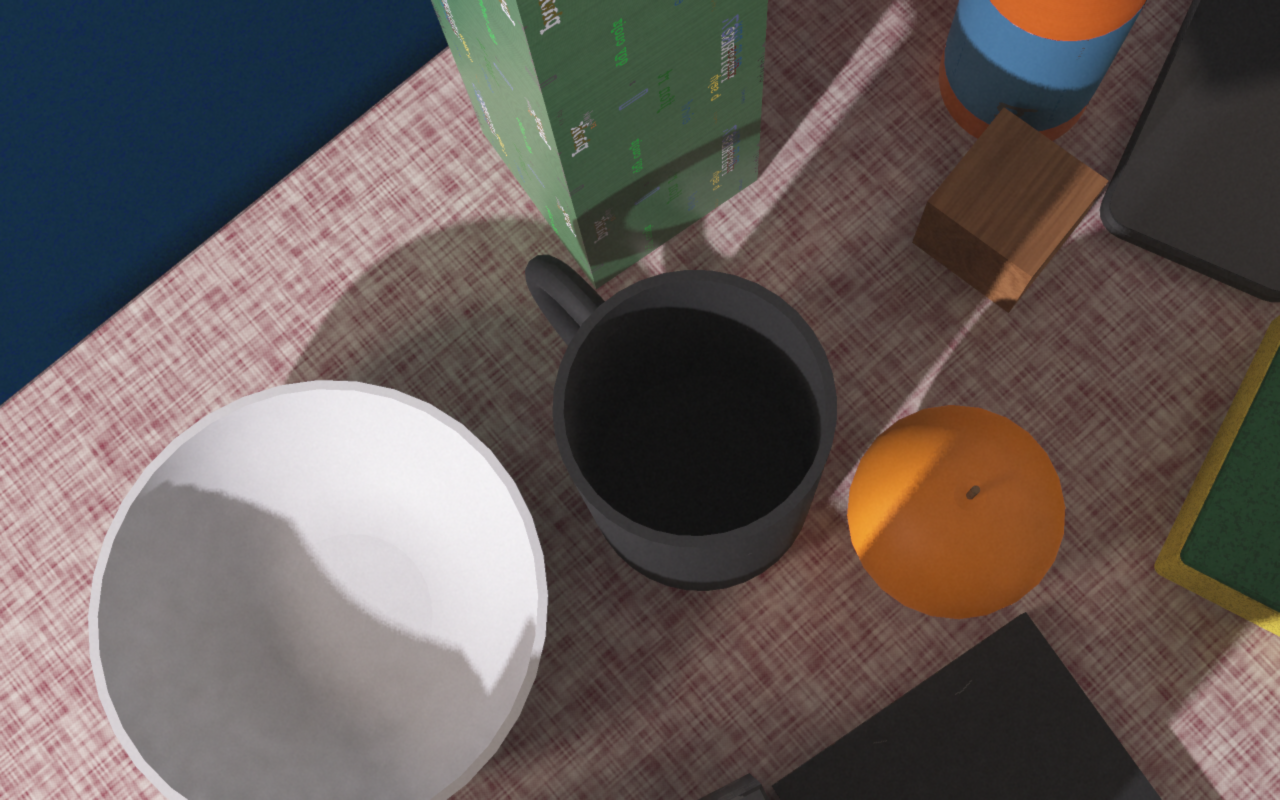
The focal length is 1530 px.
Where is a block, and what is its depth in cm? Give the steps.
Location: (1007, 209)
Edge pixels: (957, 275), (1054, 143)
Apparent size = √((1054 - 957)² + (275 - 143)²) = 164 px
Real size ≈ 5.5 cm
Depth = focal length · real size / apparent size = 1530 · 5.5 / 164 = 51.3 cm
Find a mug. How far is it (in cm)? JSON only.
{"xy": [689, 418], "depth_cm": 51.6}
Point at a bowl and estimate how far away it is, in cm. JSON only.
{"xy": [318, 602], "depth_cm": 50.9}
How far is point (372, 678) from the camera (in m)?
0.502
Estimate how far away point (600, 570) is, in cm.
51.0
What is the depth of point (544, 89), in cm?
37.1
